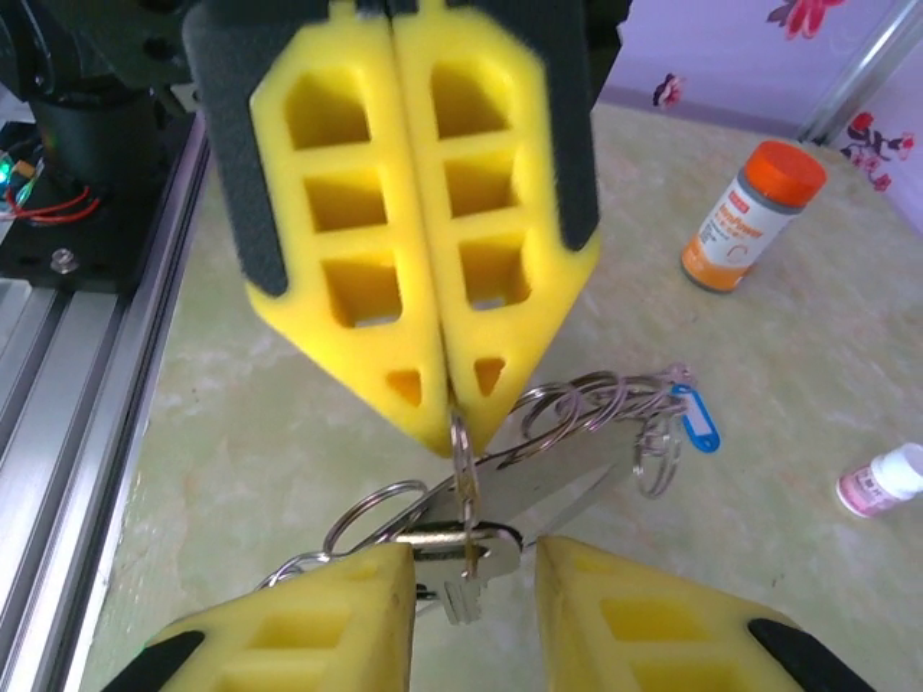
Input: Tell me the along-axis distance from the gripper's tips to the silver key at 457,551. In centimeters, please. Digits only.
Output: 0.5
